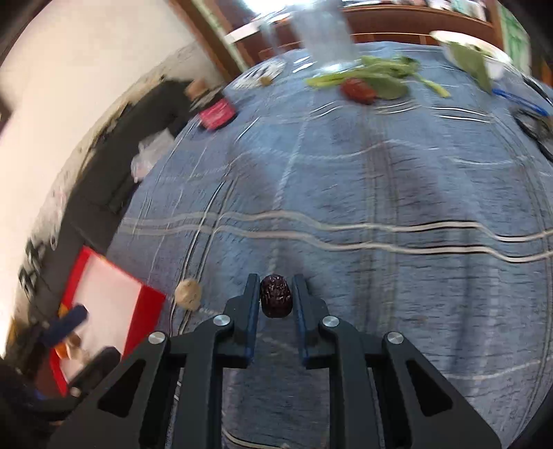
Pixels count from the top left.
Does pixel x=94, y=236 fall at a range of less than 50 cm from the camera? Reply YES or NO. NO.
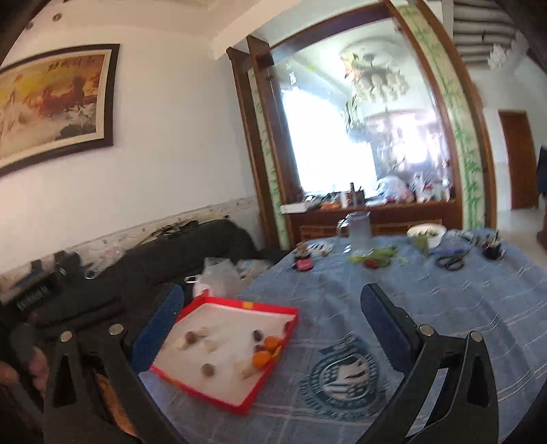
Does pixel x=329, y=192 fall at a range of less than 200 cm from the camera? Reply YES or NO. YES.
